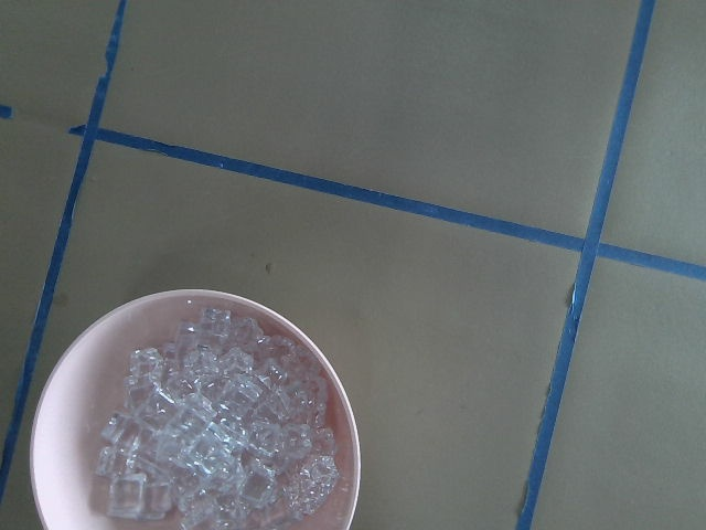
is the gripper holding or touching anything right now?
nothing that can be seen
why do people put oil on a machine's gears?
oil cuts down friction so the gears wear more slowly and run cooler.
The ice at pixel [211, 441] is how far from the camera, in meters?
0.354 m
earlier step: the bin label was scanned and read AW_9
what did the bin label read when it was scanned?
the bin label read AW_9.
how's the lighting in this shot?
it's fairly dim and muted, though you can still make things out clearly enough.
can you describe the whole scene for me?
a pale pink round bowl full of clear, chunky cube-like pieces sits at the lower left, cut off by the bottom edge. it's on a plain greyish-brown surface marked with lines of blue tape that cross each other. the rest of the surface looks mostly empty.
